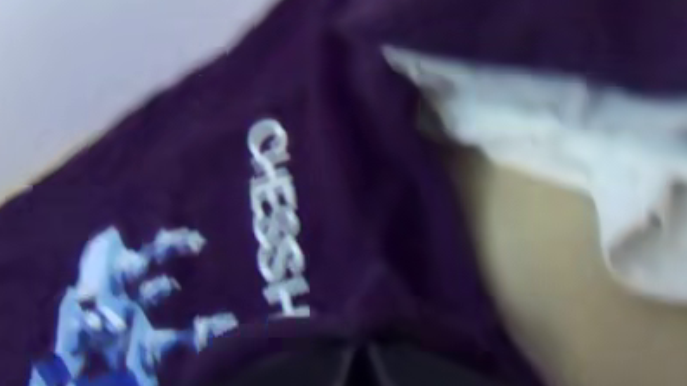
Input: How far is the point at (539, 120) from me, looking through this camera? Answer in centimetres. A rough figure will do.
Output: Maybe 26 centimetres.
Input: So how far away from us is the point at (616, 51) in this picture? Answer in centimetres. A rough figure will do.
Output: 21 centimetres or so.
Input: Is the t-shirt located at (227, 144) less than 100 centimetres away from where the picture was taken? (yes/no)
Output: Yes
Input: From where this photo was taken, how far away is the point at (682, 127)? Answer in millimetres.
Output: Somewhere near 196 millimetres.
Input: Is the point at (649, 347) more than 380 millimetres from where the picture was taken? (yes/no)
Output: No
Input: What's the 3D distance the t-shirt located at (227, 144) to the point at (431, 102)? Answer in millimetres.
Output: Around 157 millimetres.
